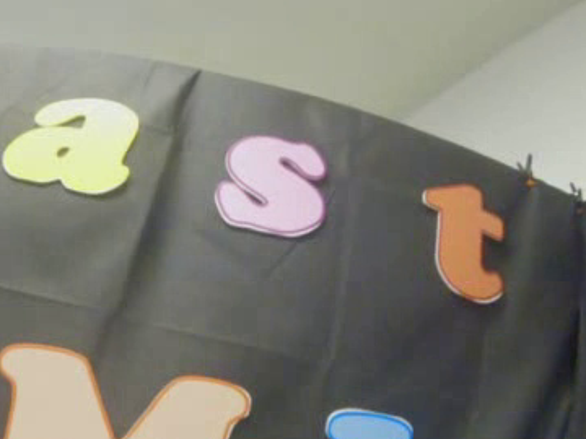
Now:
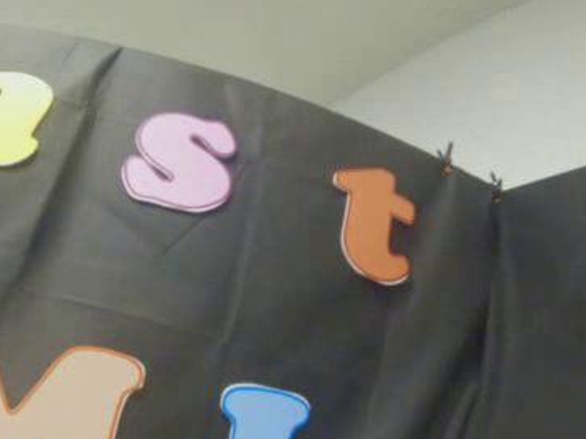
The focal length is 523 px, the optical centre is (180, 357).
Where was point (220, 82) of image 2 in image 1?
[302, 102]
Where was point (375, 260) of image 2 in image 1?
[469, 279]
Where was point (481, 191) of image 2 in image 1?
[563, 202]
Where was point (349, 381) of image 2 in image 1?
[449, 402]
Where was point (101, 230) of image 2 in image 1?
[199, 257]
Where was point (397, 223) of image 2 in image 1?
[488, 240]
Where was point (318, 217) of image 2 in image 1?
[410, 237]
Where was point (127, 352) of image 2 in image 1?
[232, 380]
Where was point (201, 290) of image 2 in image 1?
[302, 315]
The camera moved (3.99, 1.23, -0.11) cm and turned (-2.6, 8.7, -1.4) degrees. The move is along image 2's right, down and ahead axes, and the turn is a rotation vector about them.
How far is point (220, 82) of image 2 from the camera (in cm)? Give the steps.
In image 1: (302, 102)
Lens distortion: too large to triangulate
Depth by eye ~ 96.7 cm
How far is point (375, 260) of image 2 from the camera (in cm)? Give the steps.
In image 1: (469, 279)
Lens distortion: too large to triangulate
Depth by eye ~ 95.8 cm
